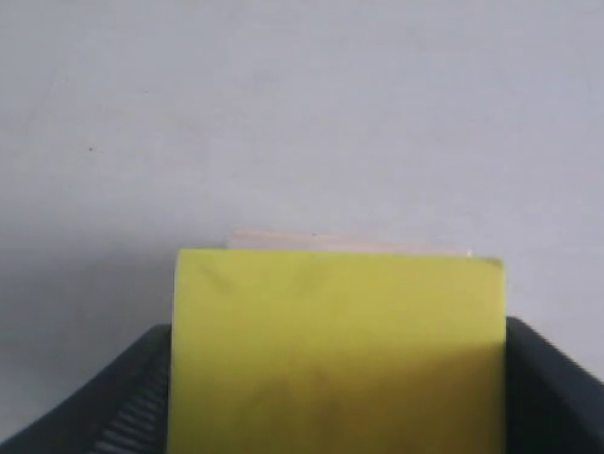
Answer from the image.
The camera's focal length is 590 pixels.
pixel column 269, row 125 z distance from camera	0.282m.
3D distance between pixel column 241, row 425 and pixel column 269, row 125	0.201m.
pixel column 501, row 225 → pixel column 45, row 344 length	0.213m.
estimated 3D distance, pixel column 496, row 392 to pixel column 523, row 373	0.008m.
pixel column 45, row 344 depth value	0.280m.
pixel column 241, row 425 depth from viewpoint	0.099m.
farther one between pixel column 523, row 373 and pixel column 367, row 82	Pixel column 367, row 82.
